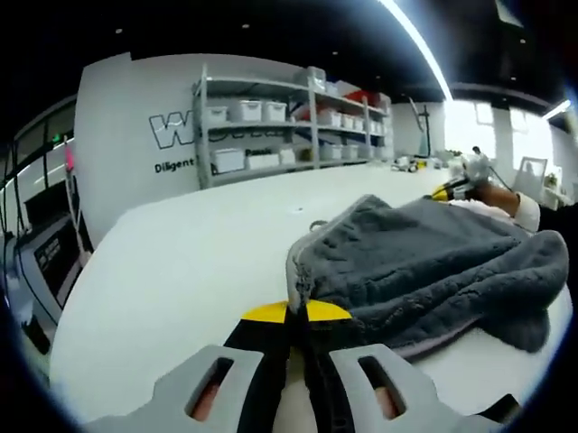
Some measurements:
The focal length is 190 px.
[request] Point to the tabletop, then give the depth in m. If it isn't there, say null.
[reply] 181,262, 0.2 m
